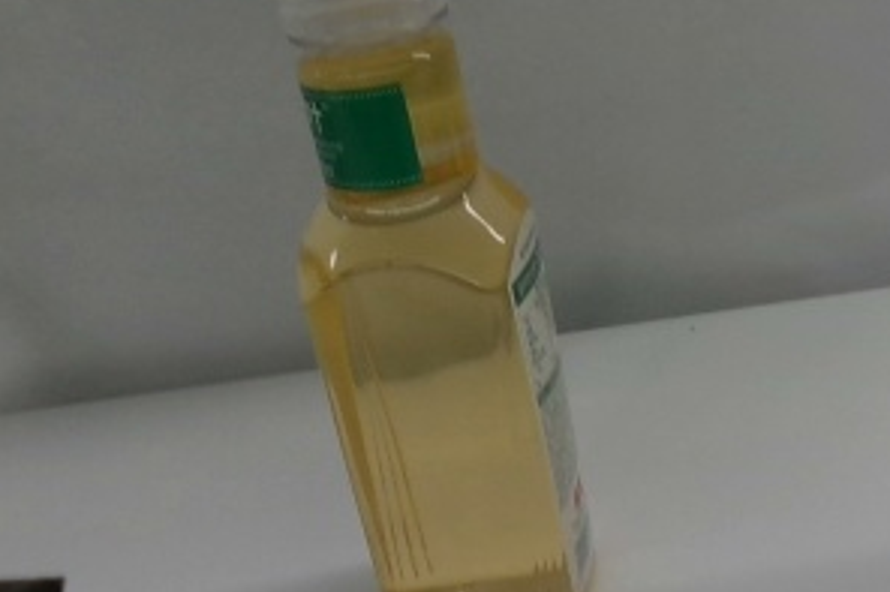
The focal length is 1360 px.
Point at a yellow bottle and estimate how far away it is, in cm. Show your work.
Pixel: (440, 365)
Edges: (310, 325), (544, 270)
Size in the image = √((544 − 310)² + (325 − 270)²) = 240 px
Physical size ≈ 6.2 cm
Depth = focal length × physical size ÷ size in the image = 1360 × 6.2 ÷ 240 = 35.1 cm
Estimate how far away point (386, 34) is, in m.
0.312
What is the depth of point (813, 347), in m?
0.545
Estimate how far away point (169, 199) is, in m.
0.566
